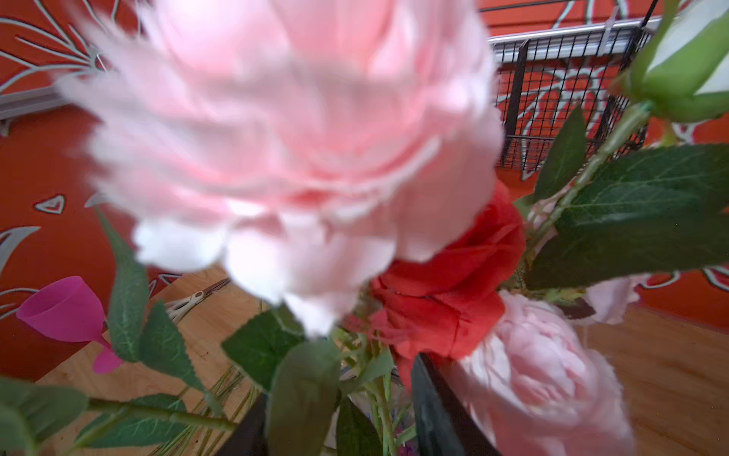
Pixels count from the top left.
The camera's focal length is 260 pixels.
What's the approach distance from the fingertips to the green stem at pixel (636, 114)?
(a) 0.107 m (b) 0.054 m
(b) 0.054 m
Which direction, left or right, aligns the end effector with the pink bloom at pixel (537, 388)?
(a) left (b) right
(b) right
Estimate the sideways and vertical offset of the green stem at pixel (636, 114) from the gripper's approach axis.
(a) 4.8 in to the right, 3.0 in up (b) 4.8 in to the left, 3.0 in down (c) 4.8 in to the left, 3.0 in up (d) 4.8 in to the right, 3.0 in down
(a) 4.8 in to the right, 3.0 in up
